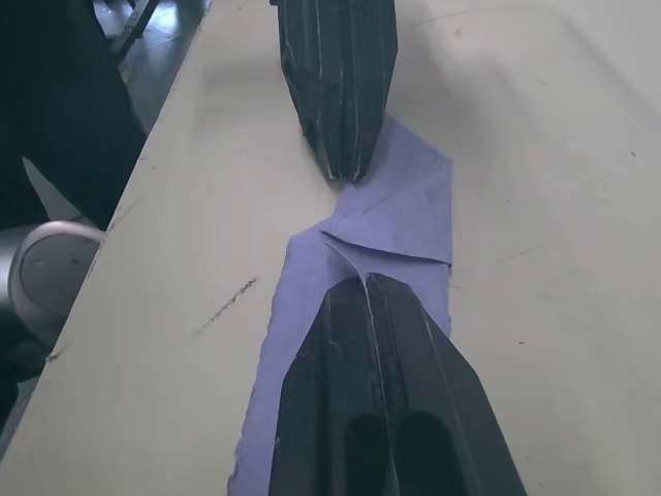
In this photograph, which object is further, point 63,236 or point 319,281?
point 63,236

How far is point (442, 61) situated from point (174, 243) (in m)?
0.14

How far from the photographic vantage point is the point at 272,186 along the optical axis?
5.20 inches

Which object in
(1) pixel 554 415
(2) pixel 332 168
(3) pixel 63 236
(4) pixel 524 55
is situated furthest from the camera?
(3) pixel 63 236

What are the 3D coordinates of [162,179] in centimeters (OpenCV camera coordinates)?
(-5.7, -2.3, 13.7)

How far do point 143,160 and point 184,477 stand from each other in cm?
10.5

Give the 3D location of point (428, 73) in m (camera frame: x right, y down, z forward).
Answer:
(0.041, -0.072, 0.168)

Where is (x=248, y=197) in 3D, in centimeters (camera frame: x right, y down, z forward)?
(-2.6, -1.5, 13.0)

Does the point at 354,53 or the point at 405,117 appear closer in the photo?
the point at 354,53

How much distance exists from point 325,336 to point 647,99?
6.53 inches

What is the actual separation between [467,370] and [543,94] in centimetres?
13.5

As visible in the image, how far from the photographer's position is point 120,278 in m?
0.11

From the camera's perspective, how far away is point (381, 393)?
2.44 inches

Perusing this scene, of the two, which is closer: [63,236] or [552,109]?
[552,109]

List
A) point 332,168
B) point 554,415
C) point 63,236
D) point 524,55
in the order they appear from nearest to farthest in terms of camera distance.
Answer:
point 554,415 < point 332,168 < point 524,55 < point 63,236

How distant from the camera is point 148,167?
5.54 inches

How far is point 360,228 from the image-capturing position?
11.3cm

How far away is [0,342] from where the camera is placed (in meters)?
0.22

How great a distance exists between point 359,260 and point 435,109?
0.08 meters

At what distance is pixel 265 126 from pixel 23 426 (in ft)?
0.38

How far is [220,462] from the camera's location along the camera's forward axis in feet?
0.28

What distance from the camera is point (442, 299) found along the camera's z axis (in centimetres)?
10.5

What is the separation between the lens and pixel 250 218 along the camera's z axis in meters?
0.12
